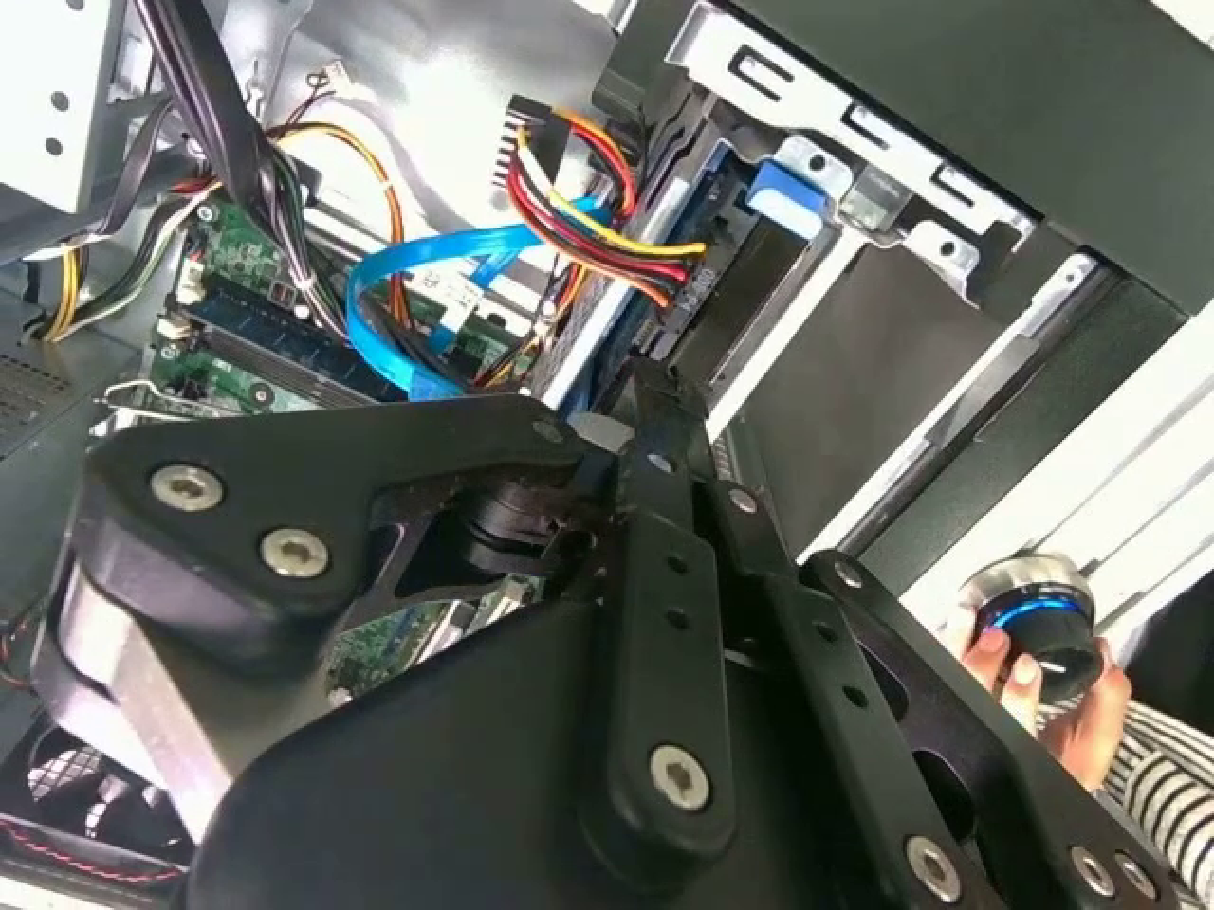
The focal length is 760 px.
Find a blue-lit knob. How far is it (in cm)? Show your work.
Location: (1034, 598)
Endpoints: (1008, 559), (1076, 695)
Size in pixels = sqrt((1076 - 1008)^2 + (695 - 559)^2) = 152 px
Actual size ≈ 7.6 cm
Distance from the camera = focal length * actual size / size in pixels = 760 * 7.6 / 152 = 38.0 cm
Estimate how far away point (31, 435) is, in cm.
28.7
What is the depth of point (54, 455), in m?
0.31
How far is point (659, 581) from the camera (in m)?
0.09
